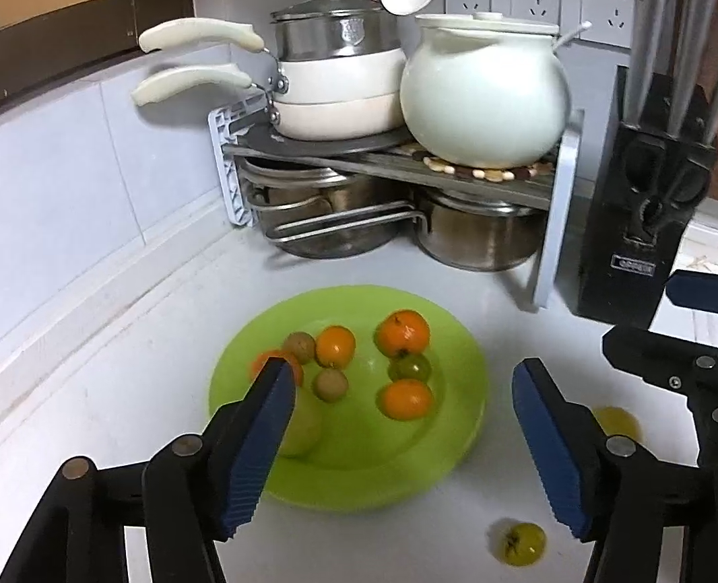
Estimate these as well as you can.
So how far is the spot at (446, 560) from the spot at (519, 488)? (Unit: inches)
2.8 inches
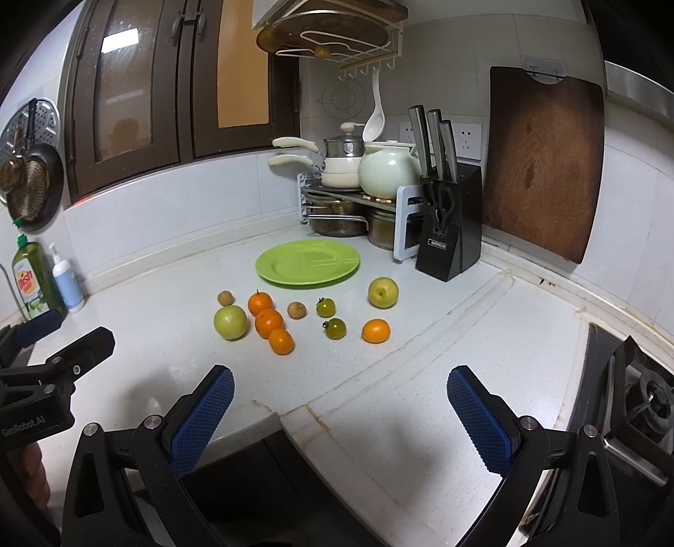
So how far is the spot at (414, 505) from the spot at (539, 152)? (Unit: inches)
23.7 inches
